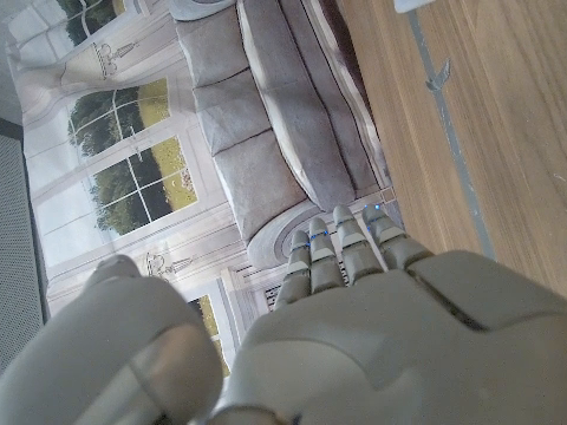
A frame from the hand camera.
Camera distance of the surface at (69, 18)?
roughly 0.753 metres
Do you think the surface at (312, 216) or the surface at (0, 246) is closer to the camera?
the surface at (312, 216)
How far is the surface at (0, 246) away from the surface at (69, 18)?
roughly 0.972 metres
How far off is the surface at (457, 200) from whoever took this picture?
roughly 0.295 metres
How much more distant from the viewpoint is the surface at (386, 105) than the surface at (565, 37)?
roughly 0.320 metres
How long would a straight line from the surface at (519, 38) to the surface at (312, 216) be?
roughly 0.414 metres
